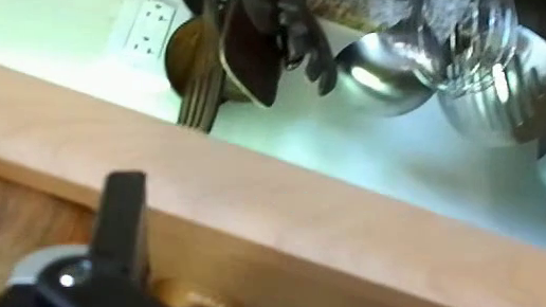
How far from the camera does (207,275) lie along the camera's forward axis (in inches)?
14.12

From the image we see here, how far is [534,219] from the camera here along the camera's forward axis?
747mm

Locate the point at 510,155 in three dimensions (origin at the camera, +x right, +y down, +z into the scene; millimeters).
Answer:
(229, 1, 774)

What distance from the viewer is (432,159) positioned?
749 mm

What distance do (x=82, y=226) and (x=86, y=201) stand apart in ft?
0.041

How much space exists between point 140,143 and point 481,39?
0.373 meters

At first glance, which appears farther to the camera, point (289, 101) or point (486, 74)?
point (289, 101)

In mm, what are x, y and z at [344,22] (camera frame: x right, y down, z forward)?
(72, -135, 802)

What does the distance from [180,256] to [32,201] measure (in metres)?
0.071

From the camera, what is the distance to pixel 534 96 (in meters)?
0.602

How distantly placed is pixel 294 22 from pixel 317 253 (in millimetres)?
293

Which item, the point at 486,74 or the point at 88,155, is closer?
the point at 88,155

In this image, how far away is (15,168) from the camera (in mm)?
305

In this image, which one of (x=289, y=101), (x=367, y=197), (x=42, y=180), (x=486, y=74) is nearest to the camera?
(x=42, y=180)

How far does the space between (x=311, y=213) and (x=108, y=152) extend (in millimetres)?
87

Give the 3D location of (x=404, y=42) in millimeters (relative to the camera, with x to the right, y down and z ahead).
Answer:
(102, -87, 617)

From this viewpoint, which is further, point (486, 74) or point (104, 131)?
point (486, 74)

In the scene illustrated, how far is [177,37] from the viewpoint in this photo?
2.244 ft

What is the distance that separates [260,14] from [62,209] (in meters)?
0.326

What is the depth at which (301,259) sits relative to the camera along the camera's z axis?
0.314 m

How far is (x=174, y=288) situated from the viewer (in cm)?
37.1

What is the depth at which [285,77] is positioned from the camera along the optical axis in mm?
745

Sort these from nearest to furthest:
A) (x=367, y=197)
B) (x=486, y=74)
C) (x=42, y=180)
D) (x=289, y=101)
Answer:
(x=42, y=180) < (x=367, y=197) < (x=486, y=74) < (x=289, y=101)
